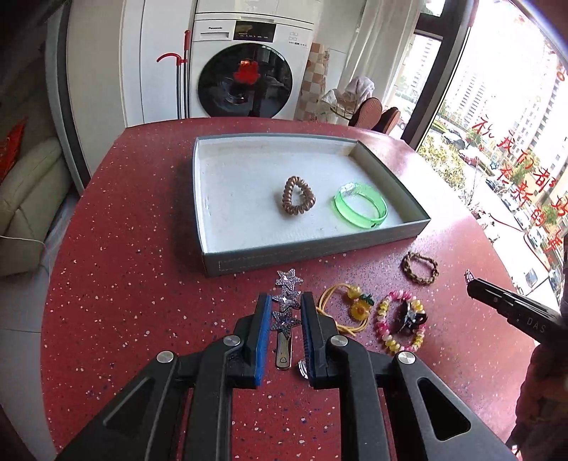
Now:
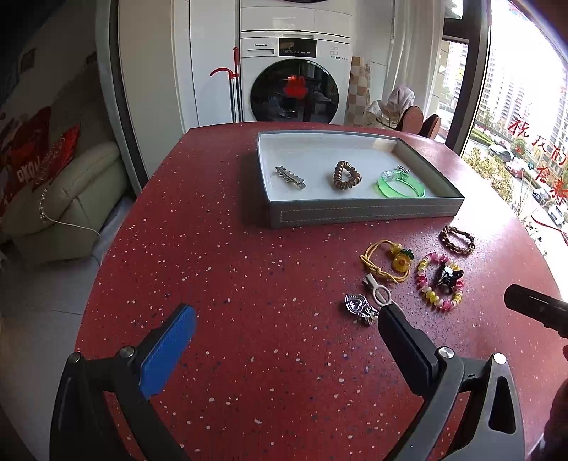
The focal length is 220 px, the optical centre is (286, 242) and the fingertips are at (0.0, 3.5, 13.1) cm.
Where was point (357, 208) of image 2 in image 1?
[309, 249]
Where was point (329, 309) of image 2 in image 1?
[282, 374]
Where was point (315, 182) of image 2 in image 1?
[260, 205]
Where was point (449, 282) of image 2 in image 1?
[411, 326]
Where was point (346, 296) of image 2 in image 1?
[300, 359]
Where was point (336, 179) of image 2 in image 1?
[285, 202]
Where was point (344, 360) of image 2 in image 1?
[303, 424]
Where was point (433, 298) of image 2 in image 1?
[393, 346]
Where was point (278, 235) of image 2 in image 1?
[218, 286]
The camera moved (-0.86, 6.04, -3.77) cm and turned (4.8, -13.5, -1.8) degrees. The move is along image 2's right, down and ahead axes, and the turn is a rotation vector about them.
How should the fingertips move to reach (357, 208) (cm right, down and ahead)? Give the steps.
Same point in image 1: (309, 249)
Lens distortion: small
Corrected for the turn = (309, 249) rotated by (-4.8, 13.5, 1.8) degrees = (364, 270)
Disparity in y = 270 − 208 = 62 px
Pixels from centre = 270 − 242 = 28 px
Depth = (focal length × move down − pixels from centre × move ahead) ÷ disparity = (220 × 6.04 − 28 × (-3.77)) ÷ 62 = (1328.8 − (-105.56)) ÷ 62 = 1434.36 ÷ 62 = 23.1 cm
Right of the camera ≈ 7.8 cm
Down from the camera ≈ -3.8 cm
Offset = (right, down, depth) − fingertips = (7.8, -3.8, 23.1) − (0.0, 3.5, 13.1) = (7.8, -7.3, 10.0) cm
Between the fingers? no
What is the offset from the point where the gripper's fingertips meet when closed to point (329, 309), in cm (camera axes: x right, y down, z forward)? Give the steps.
Same point in image 1: (282, 374)
Lens distortion: too large to triangulate
Depth ≈ 17.5 cm
Right of the camera ≈ 3.6 cm
Down from the camera ≈ 5.6 cm
Offset = (right, down, depth) − fingertips = (3.6, 5.6, 17.5) − (0.0, 3.5, 13.1) = (3.6, 2.1, 4.4) cm
Between the fingers? no
